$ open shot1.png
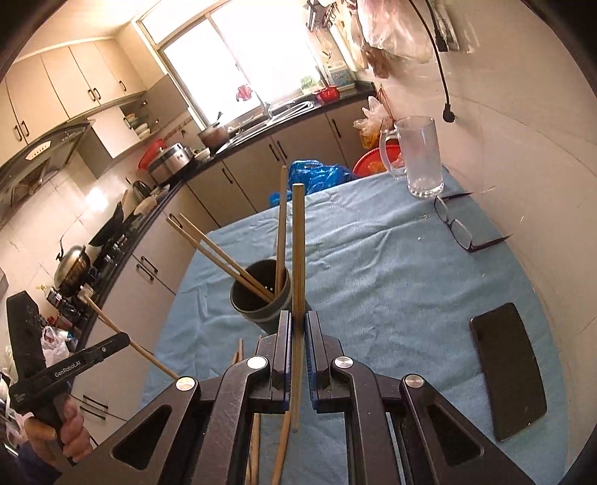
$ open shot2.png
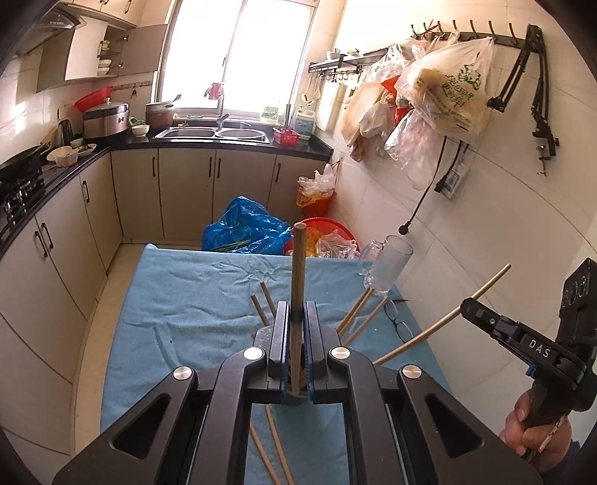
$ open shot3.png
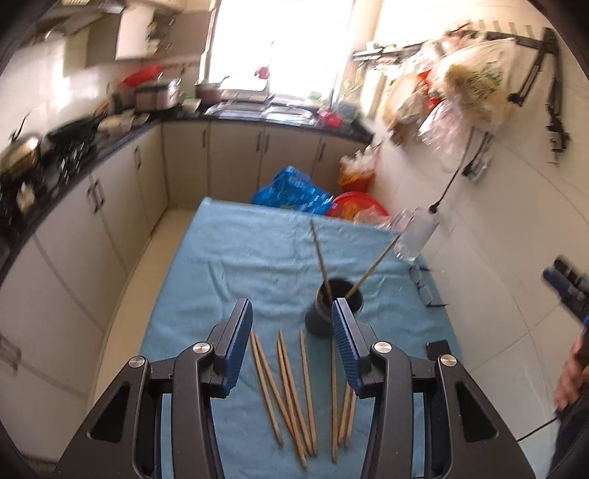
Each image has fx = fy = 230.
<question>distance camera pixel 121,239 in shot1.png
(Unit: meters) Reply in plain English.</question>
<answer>Along the camera's viewing axis, pixel 121,239 in shot1.png is 1.093 m out.</answer>
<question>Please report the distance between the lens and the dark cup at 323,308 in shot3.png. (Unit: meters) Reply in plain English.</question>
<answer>The camera is separated from the dark cup at 323,308 in shot3.png by 0.354 m.</answer>
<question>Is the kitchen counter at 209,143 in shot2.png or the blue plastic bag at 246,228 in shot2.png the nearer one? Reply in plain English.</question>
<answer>Of the kitchen counter at 209,143 in shot2.png and the blue plastic bag at 246,228 in shot2.png, the camera is closer to the blue plastic bag.</answer>
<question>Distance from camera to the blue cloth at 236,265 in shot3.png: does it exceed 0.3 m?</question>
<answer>yes</answer>
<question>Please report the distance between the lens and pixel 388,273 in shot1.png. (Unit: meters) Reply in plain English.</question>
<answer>The picture puts pixel 388,273 in shot1.png at a depth of 0.323 m.</answer>
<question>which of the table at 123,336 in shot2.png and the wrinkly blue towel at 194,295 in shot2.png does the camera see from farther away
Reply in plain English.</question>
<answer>Seen from the camera, of the table at 123,336 in shot2.png and the wrinkly blue towel at 194,295 in shot2.png the further one is the wrinkly blue towel.</answer>
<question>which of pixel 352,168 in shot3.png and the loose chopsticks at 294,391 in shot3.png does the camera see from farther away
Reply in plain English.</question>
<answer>When pixel 352,168 in shot3.png and the loose chopsticks at 294,391 in shot3.png are compared by camera distance, the farther is pixel 352,168 in shot3.png.</answer>
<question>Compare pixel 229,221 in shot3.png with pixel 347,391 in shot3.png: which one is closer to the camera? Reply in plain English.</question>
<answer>Measured from the camera, the closer of pixel 229,221 in shot3.png and pixel 347,391 in shot3.png is pixel 347,391 in shot3.png.</answer>
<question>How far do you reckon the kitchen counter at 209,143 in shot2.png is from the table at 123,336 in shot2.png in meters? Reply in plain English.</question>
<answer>distance from the kitchen counter at 209,143 in shot2.png to the table at 123,336 in shot2.png is roughly 1.150 m</answer>
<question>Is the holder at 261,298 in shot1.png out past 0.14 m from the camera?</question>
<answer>yes</answer>
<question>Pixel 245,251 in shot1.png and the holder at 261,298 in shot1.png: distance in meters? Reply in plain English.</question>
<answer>The distance separating pixel 245,251 in shot1.png and the holder at 261,298 in shot1.png is roughly 0.236 m.</answer>
